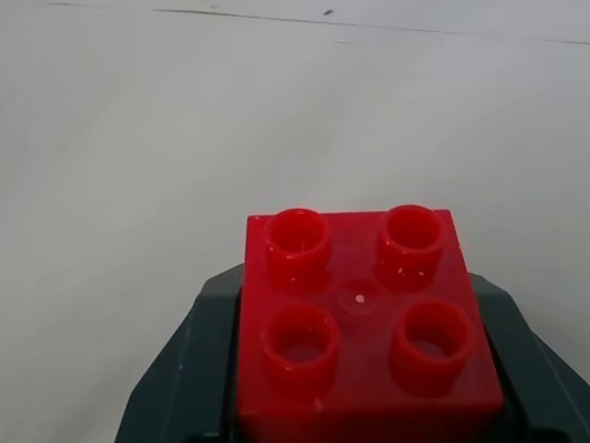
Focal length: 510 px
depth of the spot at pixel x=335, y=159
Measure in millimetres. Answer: 144mm
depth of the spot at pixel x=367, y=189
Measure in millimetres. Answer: 134mm
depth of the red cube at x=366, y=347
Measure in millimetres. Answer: 64mm
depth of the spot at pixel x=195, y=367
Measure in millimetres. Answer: 63mm
